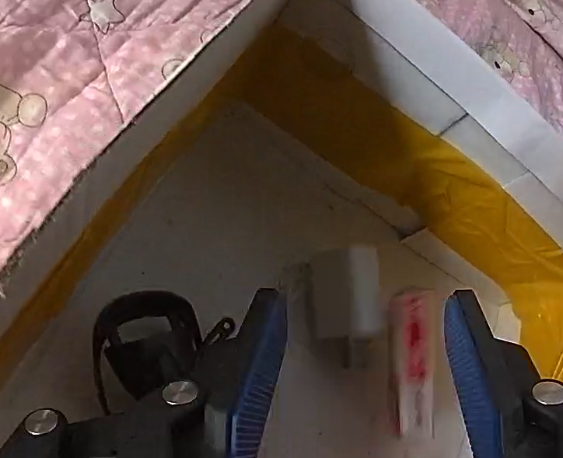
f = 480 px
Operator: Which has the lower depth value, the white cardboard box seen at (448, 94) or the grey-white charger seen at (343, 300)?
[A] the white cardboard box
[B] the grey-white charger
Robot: A
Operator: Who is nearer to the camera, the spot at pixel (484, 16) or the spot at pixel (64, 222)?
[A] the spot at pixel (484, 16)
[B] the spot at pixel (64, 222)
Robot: B
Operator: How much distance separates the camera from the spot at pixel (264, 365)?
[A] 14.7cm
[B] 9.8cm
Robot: B
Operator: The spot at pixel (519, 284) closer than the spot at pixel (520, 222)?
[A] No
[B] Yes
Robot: A
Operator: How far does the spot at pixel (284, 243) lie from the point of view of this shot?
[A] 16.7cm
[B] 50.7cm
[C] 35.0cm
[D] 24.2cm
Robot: D
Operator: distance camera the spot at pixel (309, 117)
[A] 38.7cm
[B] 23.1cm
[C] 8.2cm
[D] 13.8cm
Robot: B
